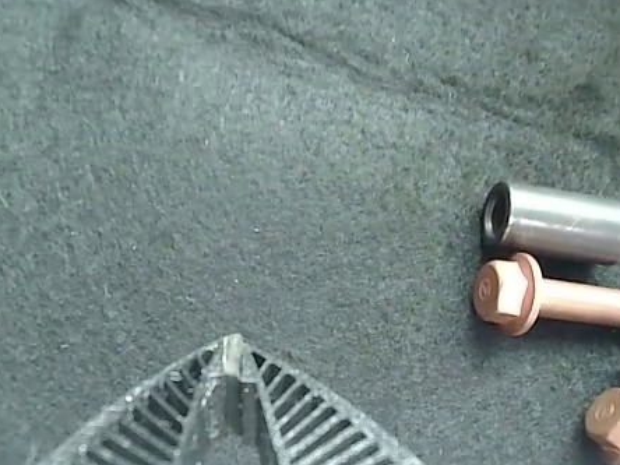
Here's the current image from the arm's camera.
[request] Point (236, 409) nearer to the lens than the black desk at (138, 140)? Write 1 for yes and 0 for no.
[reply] 1
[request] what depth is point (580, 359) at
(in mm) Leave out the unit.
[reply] 178
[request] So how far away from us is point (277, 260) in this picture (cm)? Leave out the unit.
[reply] 18.2
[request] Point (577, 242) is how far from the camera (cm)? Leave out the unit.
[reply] 17.8
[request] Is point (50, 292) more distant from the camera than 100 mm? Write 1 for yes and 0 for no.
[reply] 1
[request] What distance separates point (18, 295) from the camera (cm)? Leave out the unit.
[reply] 17.5
